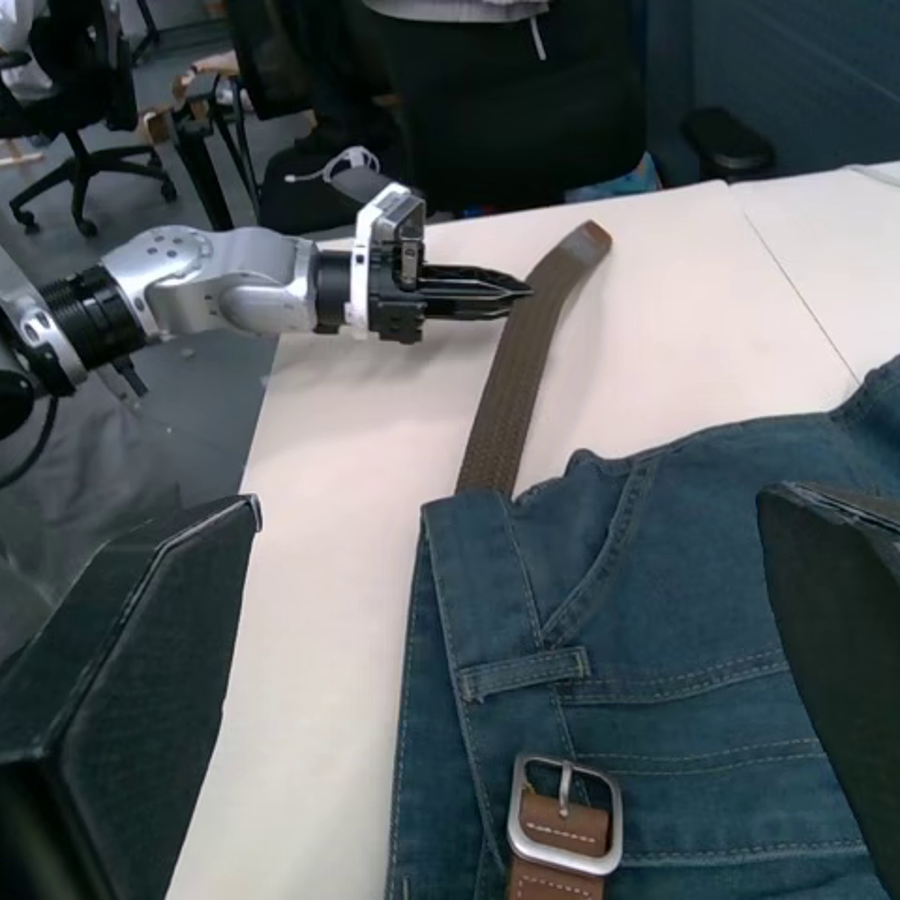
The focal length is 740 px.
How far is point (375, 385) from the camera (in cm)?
51.2
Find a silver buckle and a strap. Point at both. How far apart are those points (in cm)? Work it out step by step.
Silver buckle: pixel (533, 852), depth ≈ 23.7 cm
Strap: pixel (516, 374), depth ≈ 45.3 cm
Offset across the image ≈ 17.5 cm
Depth offset = 45.3 - 23.7 = 21.6 cm
Straight-line distance = √(offset across the image² + depth offset²) = √(17.5² + 21.6²) = 27.8 cm
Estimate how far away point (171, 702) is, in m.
0.072
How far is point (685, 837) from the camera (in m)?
0.258
